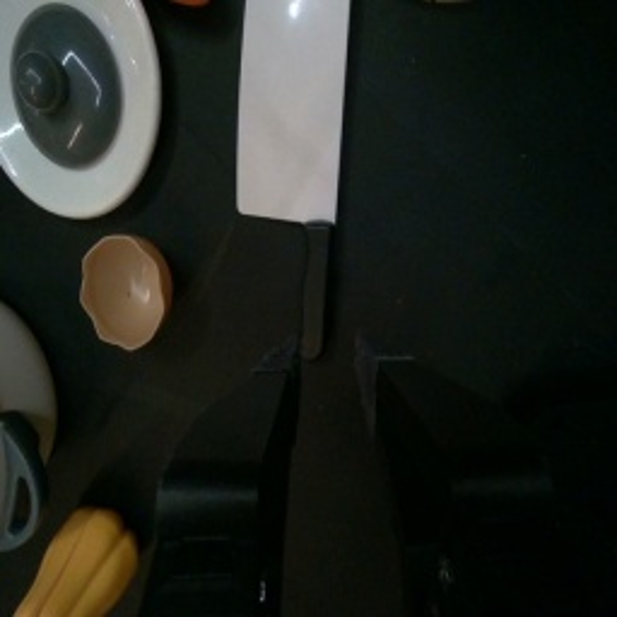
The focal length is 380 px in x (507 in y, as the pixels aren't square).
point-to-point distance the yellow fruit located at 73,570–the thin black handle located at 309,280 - 181mm
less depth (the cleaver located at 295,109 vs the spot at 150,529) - the cleaver located at 295,109
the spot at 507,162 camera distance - 183mm
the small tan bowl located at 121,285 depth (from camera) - 199mm
